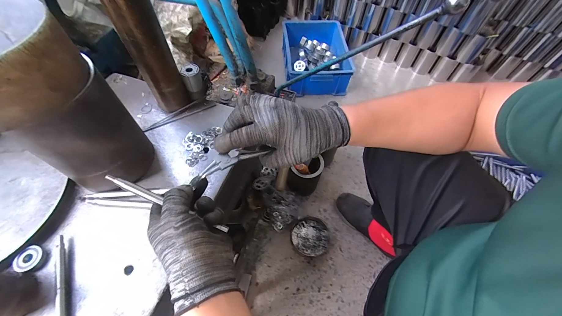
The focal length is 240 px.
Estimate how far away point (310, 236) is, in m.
0.801
